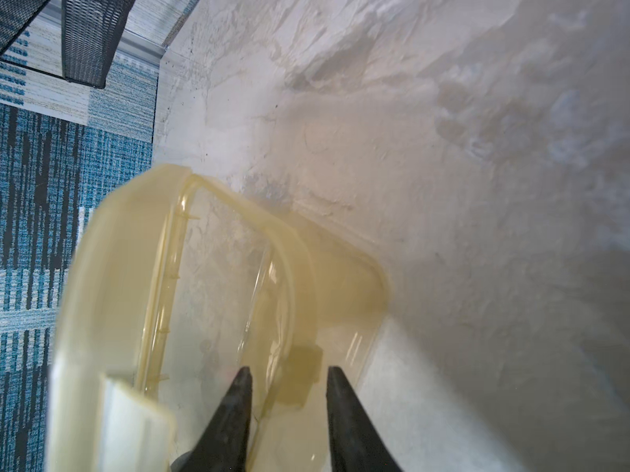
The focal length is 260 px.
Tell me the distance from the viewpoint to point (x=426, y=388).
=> 11.2 cm
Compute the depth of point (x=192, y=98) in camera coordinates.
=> 32.5 cm
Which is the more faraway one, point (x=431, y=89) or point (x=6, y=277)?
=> Point (x=6, y=277)
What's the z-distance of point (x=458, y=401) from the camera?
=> 10.4 cm
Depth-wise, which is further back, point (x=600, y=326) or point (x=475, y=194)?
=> Point (x=475, y=194)
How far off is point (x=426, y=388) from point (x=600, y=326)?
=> 5.7 cm
